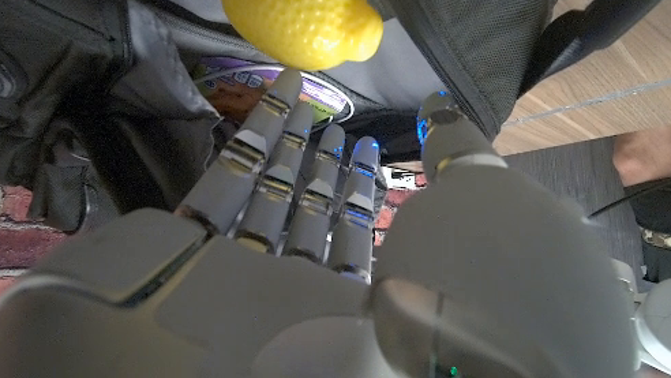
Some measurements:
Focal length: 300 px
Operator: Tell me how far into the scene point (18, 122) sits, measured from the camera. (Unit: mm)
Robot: Close to 200 millimeters.
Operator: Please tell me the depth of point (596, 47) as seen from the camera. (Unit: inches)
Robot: I'd say 5.7 inches.
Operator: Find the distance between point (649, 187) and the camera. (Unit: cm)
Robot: 78.5 centimeters.
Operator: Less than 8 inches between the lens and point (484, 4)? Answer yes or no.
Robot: Yes.
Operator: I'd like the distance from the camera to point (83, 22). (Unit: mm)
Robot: Roughly 124 millimeters from the viewpoint.
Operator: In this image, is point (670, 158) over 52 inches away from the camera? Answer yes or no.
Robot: No.
